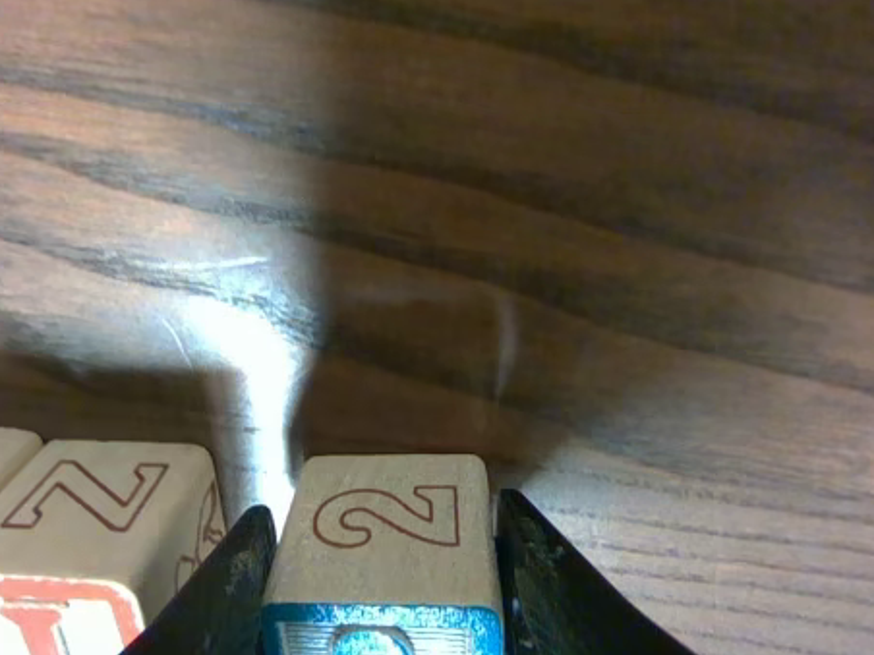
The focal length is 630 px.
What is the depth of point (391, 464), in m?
0.099
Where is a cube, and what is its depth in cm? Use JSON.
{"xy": [86, 545], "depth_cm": 8.3}
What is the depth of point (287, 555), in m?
0.084
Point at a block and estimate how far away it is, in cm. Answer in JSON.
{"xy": [381, 599], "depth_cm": 7.6}
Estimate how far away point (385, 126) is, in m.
0.081
